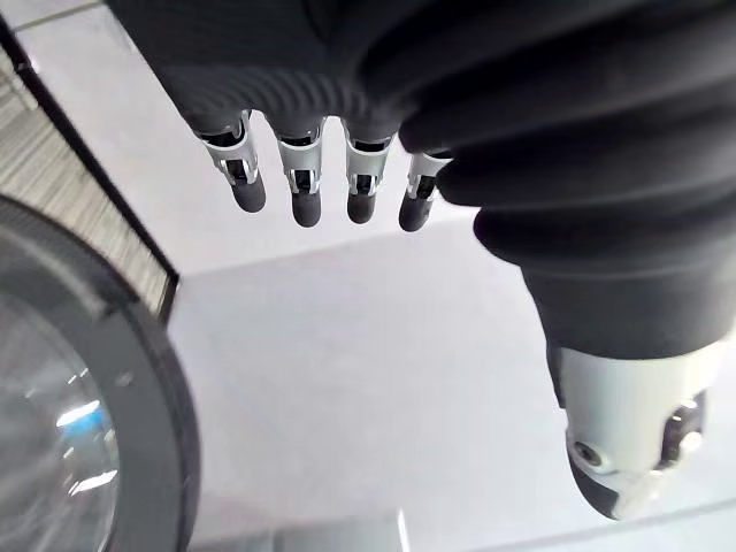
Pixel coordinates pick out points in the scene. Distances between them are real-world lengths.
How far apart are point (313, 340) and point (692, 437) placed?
44.10 inches

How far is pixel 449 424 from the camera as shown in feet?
3.081

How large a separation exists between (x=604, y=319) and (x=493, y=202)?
44mm

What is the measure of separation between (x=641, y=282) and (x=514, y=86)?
0.167 ft

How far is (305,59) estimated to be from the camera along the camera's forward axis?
87 millimetres

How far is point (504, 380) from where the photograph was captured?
1.007m

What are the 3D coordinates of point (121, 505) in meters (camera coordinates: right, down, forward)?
(-0.177, 0.153, 0.242)

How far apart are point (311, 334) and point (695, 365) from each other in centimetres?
116.0

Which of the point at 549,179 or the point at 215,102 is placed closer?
the point at 549,179

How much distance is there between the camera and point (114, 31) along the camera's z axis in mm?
944

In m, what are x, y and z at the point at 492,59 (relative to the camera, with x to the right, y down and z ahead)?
(0.022, -0.043, 0.066)

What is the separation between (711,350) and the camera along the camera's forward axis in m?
0.088

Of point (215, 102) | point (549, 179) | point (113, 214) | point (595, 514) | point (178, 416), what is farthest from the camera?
point (113, 214)

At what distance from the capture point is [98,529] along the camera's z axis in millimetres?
245

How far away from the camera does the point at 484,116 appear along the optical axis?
0.073 metres

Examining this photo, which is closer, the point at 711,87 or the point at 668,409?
the point at 711,87

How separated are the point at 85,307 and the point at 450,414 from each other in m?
0.896

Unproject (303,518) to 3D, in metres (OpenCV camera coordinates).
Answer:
(-0.176, 0.555, 0.834)

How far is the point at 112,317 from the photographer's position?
230 mm

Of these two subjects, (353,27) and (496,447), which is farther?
(496,447)

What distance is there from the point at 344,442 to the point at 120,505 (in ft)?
2.479

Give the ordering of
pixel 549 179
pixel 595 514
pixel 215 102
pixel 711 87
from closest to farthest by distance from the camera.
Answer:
pixel 711 87 < pixel 549 179 < pixel 215 102 < pixel 595 514

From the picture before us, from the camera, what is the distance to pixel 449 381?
102.3 cm
